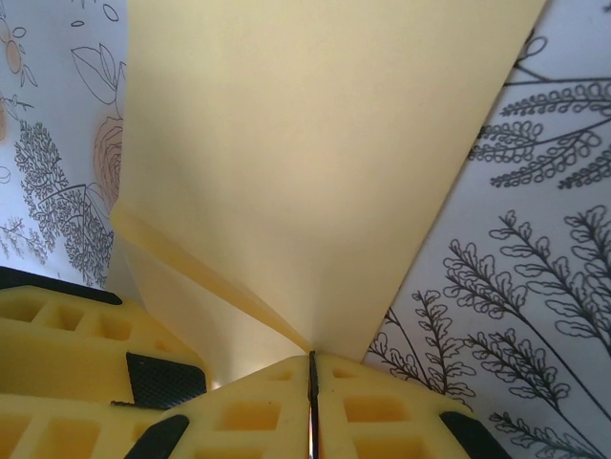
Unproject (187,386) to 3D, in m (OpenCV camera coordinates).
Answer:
(-0.035, 0.046, 0.108)

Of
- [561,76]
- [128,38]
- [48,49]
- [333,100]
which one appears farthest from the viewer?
[48,49]

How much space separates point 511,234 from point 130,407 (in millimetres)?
87

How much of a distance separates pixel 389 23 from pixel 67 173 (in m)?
0.135

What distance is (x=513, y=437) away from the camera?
7.0 cm

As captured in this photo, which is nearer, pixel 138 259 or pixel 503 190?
pixel 503 190

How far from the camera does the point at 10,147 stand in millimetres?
169

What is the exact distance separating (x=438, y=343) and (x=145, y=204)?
9.1 centimetres

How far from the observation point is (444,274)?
70 mm

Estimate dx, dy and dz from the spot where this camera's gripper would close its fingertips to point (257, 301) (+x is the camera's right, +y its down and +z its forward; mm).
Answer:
(-15, -17, 4)

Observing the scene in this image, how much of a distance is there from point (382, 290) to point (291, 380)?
0.086ft

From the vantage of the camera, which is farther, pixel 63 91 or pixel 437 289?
pixel 63 91

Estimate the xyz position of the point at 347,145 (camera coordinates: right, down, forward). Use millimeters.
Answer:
(8, -16, 74)

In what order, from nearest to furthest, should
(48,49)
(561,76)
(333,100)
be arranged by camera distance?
1. (561,76)
2. (333,100)
3. (48,49)

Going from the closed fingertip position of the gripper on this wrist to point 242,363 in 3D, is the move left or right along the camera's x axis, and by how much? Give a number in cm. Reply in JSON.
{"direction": "left", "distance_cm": 2.0}

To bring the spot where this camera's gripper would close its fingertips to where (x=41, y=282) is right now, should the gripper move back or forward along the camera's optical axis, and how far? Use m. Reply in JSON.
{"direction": "forward", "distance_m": 0.019}

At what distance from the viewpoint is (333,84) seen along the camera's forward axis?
7.2 centimetres

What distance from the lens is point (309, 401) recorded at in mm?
69

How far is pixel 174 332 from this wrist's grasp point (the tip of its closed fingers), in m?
0.049

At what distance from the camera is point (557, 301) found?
0.060m

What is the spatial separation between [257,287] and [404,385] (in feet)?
0.142

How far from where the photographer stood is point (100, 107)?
11.9cm

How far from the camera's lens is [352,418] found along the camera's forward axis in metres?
0.072

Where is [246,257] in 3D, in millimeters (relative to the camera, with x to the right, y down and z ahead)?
(-16, 7, 96)

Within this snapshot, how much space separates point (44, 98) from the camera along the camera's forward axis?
0.452 feet

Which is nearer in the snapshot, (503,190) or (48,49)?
(503,190)
